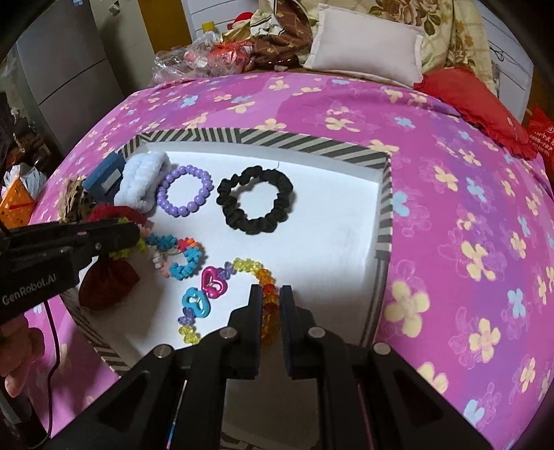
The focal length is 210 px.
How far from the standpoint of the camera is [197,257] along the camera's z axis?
0.512ft

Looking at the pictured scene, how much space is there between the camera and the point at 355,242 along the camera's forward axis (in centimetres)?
14.9

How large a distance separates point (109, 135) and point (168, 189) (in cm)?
44.0

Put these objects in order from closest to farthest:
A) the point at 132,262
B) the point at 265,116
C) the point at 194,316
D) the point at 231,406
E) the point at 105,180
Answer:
the point at 231,406 → the point at 194,316 → the point at 132,262 → the point at 105,180 → the point at 265,116

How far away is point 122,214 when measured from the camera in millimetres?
167

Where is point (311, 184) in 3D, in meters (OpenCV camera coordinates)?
(0.040, -0.048, 0.185)

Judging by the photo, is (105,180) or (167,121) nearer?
(105,180)

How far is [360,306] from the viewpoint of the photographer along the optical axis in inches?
4.82

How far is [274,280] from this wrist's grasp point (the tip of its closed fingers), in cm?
1.6

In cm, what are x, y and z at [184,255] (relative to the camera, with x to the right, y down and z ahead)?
(-6.7, 1.5, 16.1)

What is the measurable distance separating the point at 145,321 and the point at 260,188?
0.498 feet

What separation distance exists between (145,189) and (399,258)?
23.4 cm

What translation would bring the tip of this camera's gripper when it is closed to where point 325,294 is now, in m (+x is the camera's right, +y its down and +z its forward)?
(0.037, 0.001, 0.003)

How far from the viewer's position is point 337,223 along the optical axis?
6.29 inches

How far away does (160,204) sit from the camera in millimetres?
195

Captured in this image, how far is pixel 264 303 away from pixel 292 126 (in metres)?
0.230

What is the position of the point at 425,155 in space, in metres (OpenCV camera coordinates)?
(0.201, -0.104, 0.199)

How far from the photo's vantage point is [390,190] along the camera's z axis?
0.129m

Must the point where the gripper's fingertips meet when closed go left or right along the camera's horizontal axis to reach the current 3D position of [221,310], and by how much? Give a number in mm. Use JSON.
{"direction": "left", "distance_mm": 32}

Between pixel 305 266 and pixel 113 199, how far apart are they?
0.246 metres

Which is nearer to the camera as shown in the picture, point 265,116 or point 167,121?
point 265,116

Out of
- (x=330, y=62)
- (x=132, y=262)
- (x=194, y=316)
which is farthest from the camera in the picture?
(x=330, y=62)

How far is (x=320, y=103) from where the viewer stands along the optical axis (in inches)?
10.67

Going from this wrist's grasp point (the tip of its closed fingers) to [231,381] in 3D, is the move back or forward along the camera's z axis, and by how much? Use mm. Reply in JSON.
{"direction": "back", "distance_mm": 21}

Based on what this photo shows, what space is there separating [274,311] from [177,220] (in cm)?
12.3

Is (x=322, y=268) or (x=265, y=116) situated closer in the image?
(x=322, y=268)

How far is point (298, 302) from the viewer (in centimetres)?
13.2
